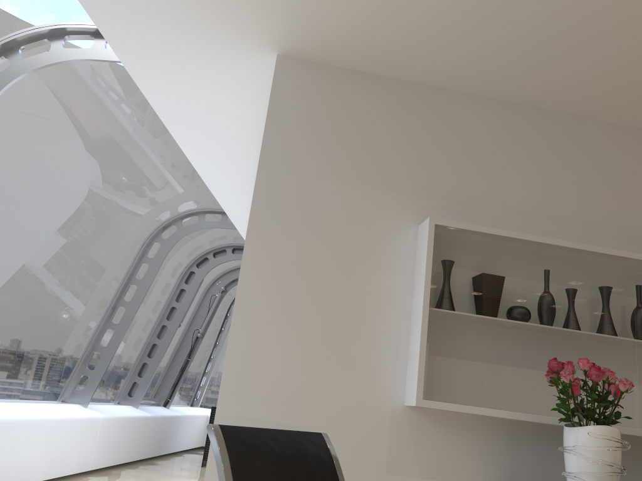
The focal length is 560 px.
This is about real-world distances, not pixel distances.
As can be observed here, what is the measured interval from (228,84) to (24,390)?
4.15 m

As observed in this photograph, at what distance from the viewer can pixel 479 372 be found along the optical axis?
263 cm

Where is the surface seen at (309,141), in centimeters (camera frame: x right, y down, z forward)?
(-6, -53, 299)

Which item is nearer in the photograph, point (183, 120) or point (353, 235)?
point (353, 235)

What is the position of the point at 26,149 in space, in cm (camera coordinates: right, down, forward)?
(-237, -73, 447)

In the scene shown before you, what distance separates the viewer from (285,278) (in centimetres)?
277

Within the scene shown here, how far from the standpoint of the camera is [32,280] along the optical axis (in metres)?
5.16

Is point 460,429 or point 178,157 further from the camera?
point 178,157

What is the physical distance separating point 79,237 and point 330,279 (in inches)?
147

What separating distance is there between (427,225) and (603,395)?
1086mm

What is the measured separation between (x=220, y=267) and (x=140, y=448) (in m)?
3.06

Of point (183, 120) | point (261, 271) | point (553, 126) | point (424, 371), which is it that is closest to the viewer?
point (424, 371)

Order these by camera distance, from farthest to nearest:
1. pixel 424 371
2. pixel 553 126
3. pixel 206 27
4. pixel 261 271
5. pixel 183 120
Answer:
1. pixel 183 120
2. pixel 553 126
3. pixel 206 27
4. pixel 261 271
5. pixel 424 371

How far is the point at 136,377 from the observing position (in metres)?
8.00

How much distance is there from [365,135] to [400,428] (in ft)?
5.04

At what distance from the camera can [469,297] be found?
272 cm

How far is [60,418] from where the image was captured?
18.1 feet

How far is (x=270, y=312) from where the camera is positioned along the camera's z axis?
272 centimetres

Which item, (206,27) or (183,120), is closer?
(206,27)

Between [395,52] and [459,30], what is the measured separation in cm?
36

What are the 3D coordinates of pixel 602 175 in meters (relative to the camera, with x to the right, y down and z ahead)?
(1.63, -0.38, 3.23)

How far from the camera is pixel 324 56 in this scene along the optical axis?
10.1ft

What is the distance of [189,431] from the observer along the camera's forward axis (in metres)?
9.71
